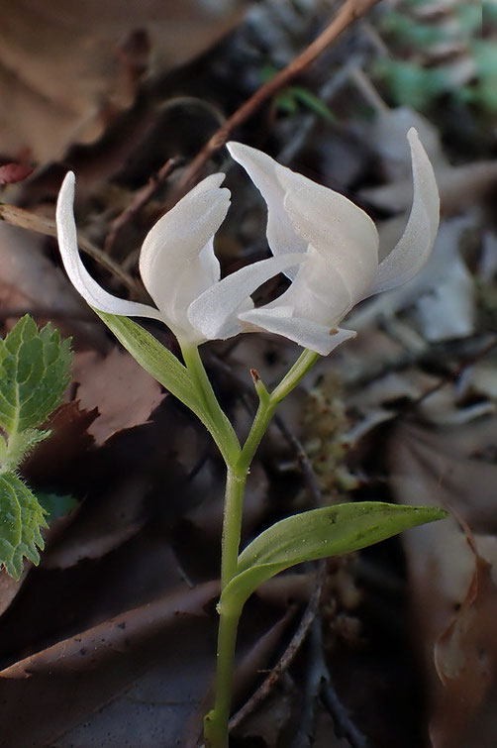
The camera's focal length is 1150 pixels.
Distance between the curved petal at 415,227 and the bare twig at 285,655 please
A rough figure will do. about 4 cm
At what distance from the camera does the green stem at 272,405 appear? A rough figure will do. about 8 cm
